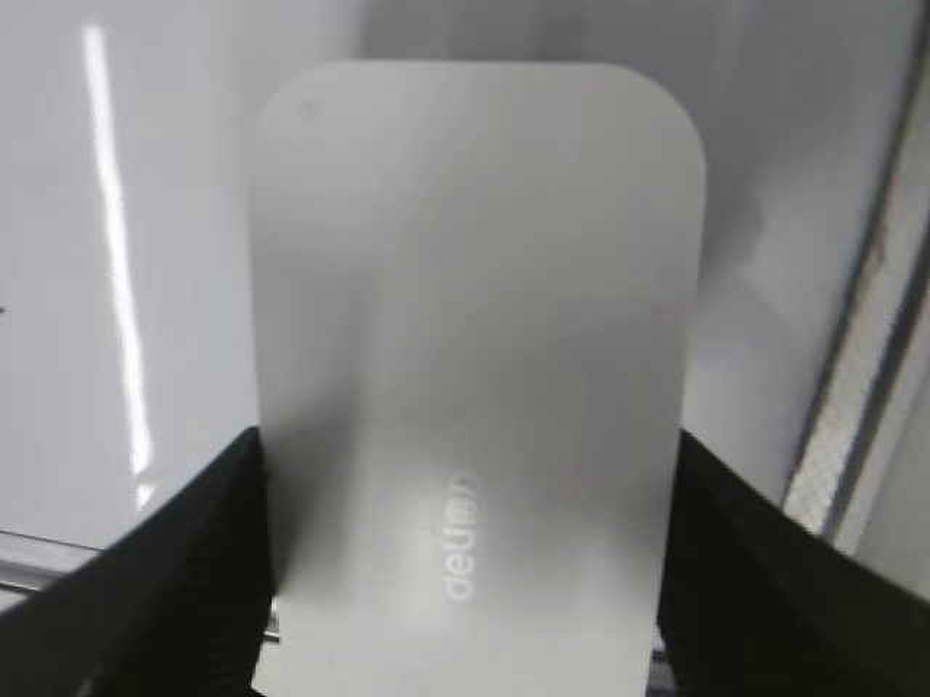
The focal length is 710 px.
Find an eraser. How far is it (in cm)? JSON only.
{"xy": [474, 350], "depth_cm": 9.9}
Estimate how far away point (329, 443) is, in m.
0.105
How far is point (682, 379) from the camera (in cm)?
9.9
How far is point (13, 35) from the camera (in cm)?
15.4
